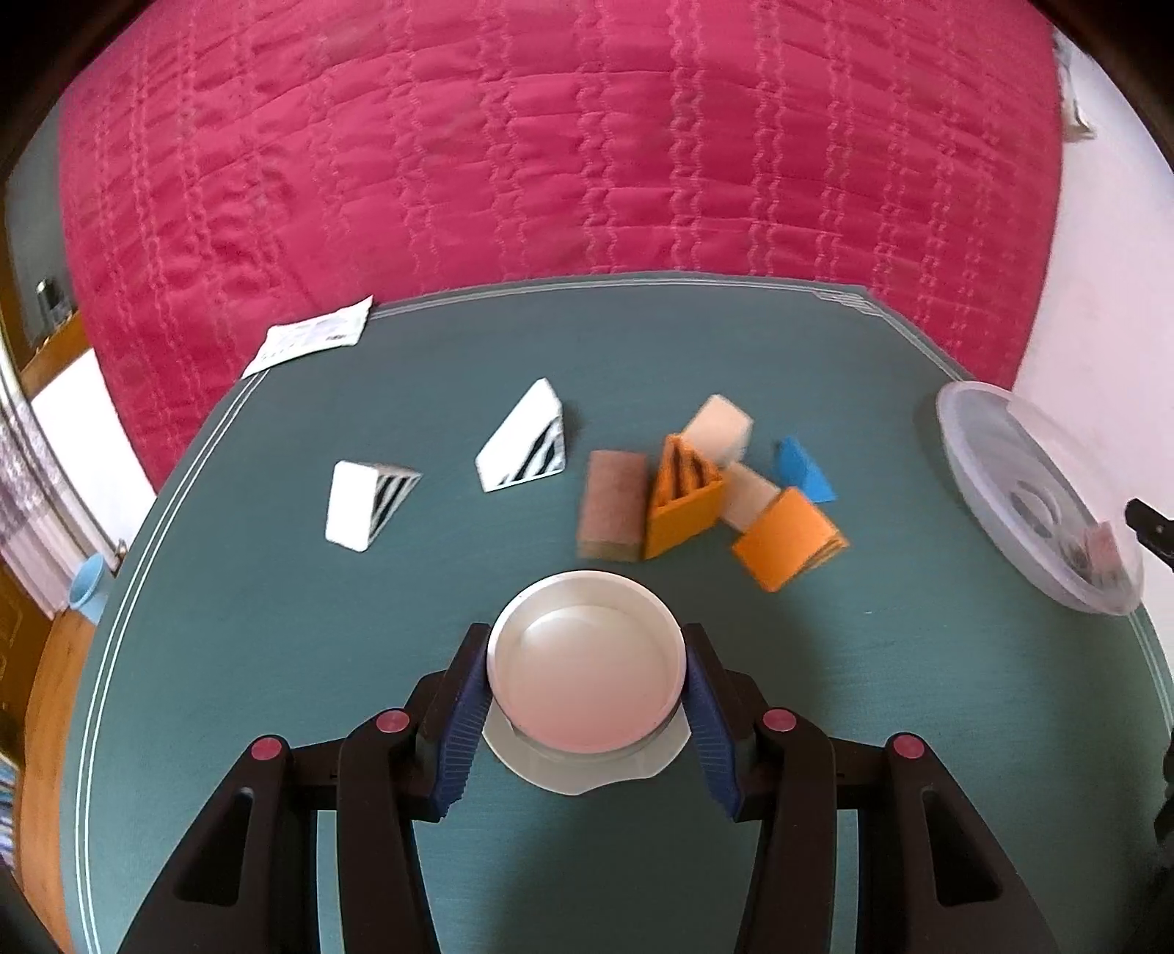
Question: open gripper how much for the small white bowl seen at (585, 664) (cm)? Digits only.
Answer: 4.5

Question: How far away from the viewer does the quilted crimson bedspread seen at (454, 177) sit (cm)? Digits only.
Answer: 37.1

